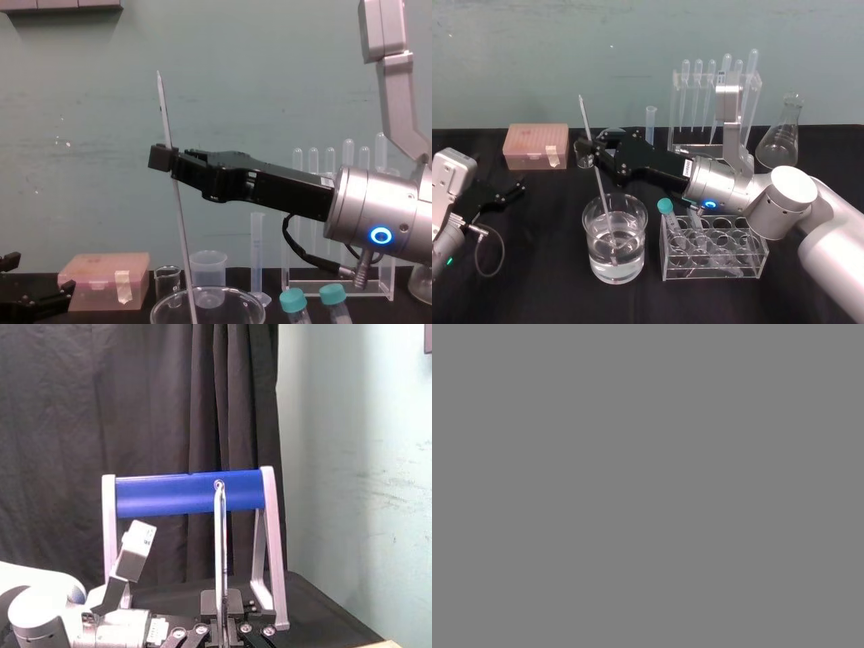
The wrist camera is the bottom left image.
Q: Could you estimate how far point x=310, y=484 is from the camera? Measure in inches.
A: 48.0in or so.
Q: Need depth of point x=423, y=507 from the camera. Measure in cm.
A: Estimated at 76.1cm.
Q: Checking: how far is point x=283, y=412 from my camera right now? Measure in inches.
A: Estimated at 53.8in.
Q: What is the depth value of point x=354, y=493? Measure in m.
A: Its depth is about 0.989m.
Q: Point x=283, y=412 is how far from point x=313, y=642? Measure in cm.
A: About 101.1cm apart.
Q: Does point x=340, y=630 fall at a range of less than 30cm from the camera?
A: No
